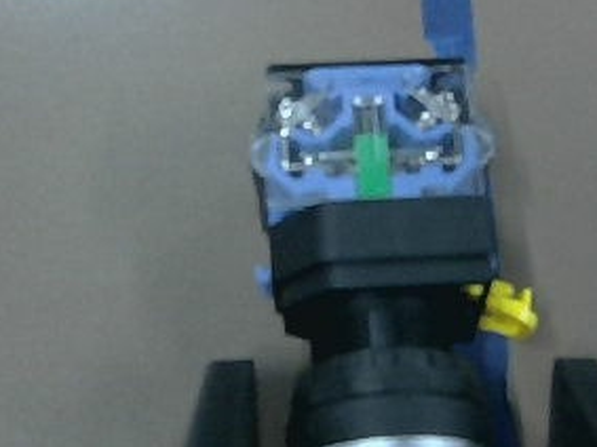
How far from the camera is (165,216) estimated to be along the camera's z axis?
0.583 feet

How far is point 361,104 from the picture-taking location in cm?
15.3

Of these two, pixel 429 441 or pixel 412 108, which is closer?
pixel 429 441

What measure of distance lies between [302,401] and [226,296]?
0.036 meters

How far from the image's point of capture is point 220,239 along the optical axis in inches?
6.91

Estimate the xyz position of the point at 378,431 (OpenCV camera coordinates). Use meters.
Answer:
(0.011, 0.028, 0.132)

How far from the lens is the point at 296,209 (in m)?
0.148

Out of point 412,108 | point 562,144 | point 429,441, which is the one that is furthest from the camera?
point 562,144

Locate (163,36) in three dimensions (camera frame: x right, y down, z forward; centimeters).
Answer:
(-2.6, -3.6, 19.2)

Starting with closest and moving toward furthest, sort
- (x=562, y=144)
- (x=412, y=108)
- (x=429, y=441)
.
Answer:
(x=429, y=441)
(x=412, y=108)
(x=562, y=144)

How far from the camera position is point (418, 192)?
147 mm

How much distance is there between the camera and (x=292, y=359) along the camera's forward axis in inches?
6.59

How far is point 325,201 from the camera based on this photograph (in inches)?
5.81

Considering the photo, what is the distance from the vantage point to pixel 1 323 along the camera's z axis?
171mm

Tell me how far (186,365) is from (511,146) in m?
0.071

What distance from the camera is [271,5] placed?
0.636 feet

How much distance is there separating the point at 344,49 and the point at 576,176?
0.050 m

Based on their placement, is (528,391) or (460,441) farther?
(528,391)

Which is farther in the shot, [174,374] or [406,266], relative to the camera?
[174,374]

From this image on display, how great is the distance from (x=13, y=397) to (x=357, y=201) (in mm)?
67

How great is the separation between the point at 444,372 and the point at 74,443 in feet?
0.210

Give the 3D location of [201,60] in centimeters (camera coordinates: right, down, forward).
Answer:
(-1.9, -3.2, 19.0)
